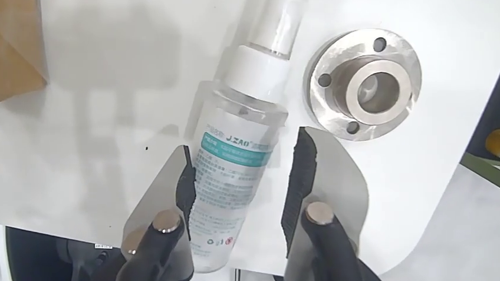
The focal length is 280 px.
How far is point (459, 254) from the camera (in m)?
0.93
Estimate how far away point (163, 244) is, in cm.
8.0
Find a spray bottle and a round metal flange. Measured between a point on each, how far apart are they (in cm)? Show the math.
Spray bottle: pixel (243, 117), depth ≈ 11.1 cm
Round metal flange: pixel (342, 86), depth ≈ 13.3 cm
Offset across the image ≈ 5.0 cm
Depth offset = 13.3 - 11.1 = 2.2 cm
Distance = √(offset across the image² + depth offset²) = √(5.0² + 2.2²) = 5.5 cm
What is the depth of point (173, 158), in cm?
11.8
